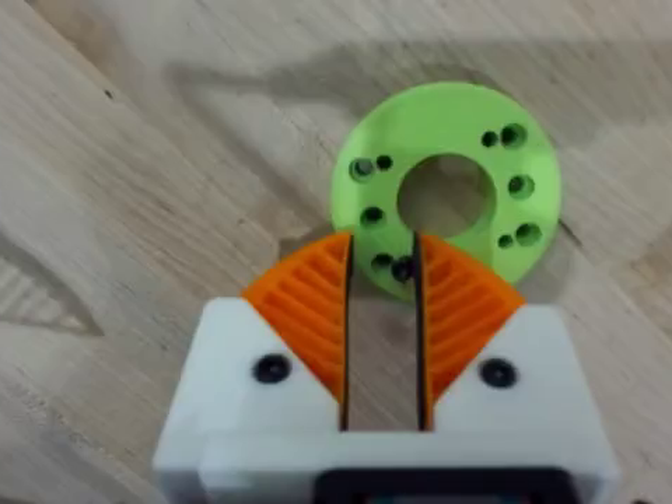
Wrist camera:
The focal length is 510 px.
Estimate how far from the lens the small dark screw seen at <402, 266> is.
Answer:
21.0 centimeters
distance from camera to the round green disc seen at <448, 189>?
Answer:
21.5 centimeters
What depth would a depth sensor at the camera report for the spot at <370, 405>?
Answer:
24.1 centimeters
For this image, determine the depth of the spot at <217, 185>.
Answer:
22.5 centimeters
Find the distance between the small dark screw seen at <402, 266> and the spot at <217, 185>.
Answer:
8.7 centimeters
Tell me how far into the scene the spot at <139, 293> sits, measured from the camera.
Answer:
23.8 centimeters
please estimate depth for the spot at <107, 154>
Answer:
22.5 centimeters
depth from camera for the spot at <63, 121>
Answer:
22.4 centimeters
